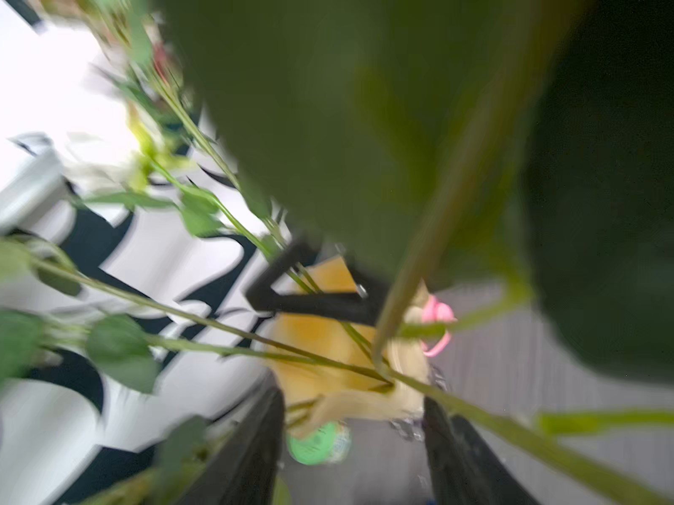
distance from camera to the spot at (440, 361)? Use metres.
around 0.392 m

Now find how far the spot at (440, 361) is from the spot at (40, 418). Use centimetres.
around 47.9 cm

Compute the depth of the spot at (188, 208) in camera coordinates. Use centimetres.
around 19.9 cm

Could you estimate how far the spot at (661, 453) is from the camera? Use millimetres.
around 251 mm

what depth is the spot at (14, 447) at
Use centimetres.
around 32.1 cm

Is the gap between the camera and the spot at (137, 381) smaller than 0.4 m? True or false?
true

